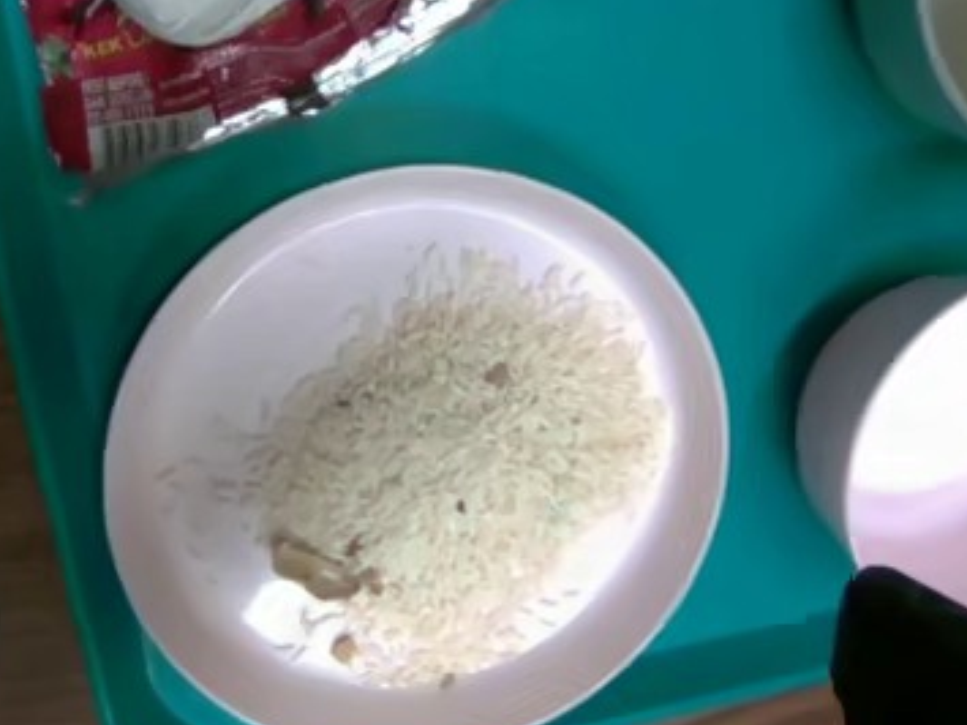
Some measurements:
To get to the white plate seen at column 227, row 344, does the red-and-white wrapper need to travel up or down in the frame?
Down.
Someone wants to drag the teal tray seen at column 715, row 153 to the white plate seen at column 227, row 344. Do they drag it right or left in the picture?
Left.
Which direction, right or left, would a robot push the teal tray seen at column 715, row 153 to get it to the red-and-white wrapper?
Left.
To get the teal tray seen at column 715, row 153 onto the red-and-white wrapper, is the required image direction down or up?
Up.
